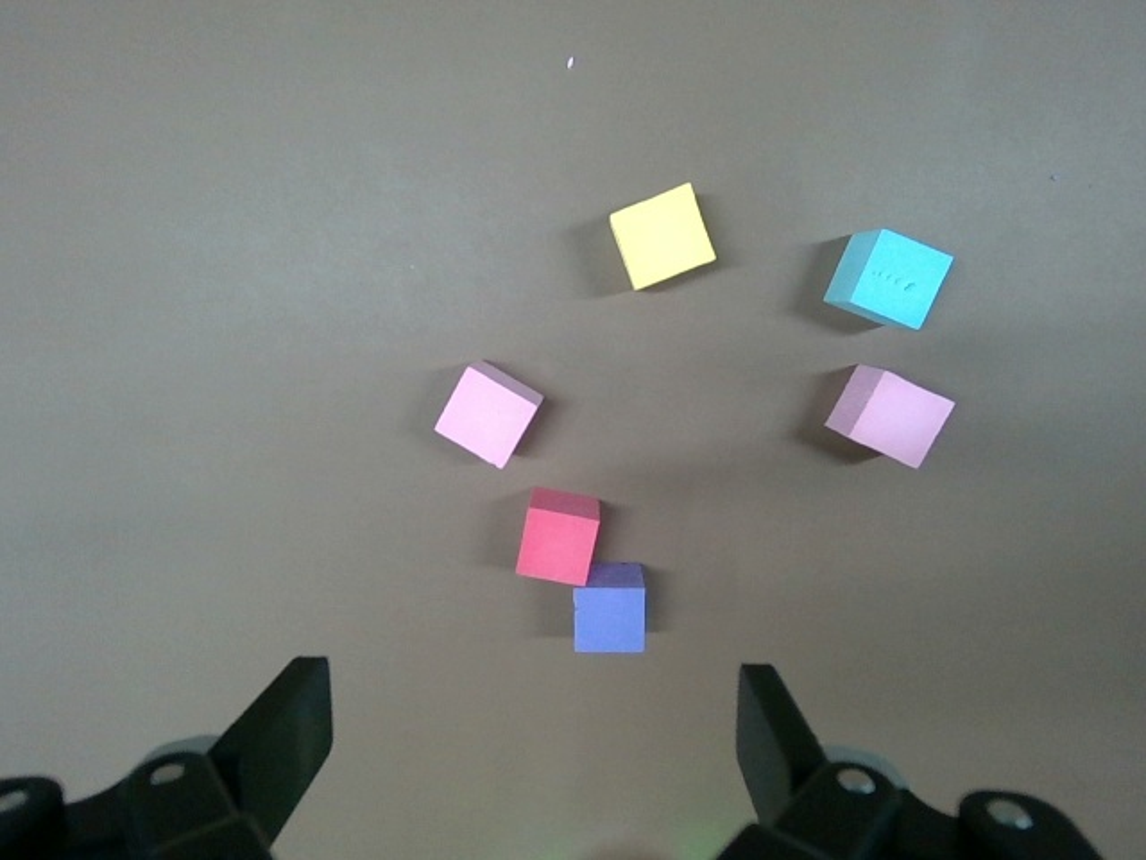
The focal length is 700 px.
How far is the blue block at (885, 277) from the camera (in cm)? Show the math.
Physical size ≈ 7.5 cm
Edges: (842, 259), (933, 297)
Size in pixels = sqrt((933 - 842)^2 + (297 - 259)^2) = 99 px
Distance from the camera = focal length * physical size / size in pixels = 700 * 7.5 / 99 = 53.0 cm
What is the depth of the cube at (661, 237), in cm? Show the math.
Physical size ≈ 6.5 cm
Edges: (621, 253), (703, 221)
Size in pixels = sqrt((703 - 621)^2 + (253 - 221)^2) = 88 px
Distance from the camera = focal length * physical size / size in pixels = 700 * 6.5 / 88 = 51.7 cm
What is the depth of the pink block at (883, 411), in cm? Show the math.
Physical size ≈ 7.8 cm
Edges: (843, 393), (936, 436)
Size in pixels = sqrt((936 - 843)^2 + (436 - 393)^2) = 102 px
Distance from the camera = focal length * physical size / size in pixels = 700 * 7.8 / 102 = 53.5 cm
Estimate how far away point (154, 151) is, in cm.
57.3
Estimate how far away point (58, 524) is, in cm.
64.1
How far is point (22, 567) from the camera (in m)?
0.650
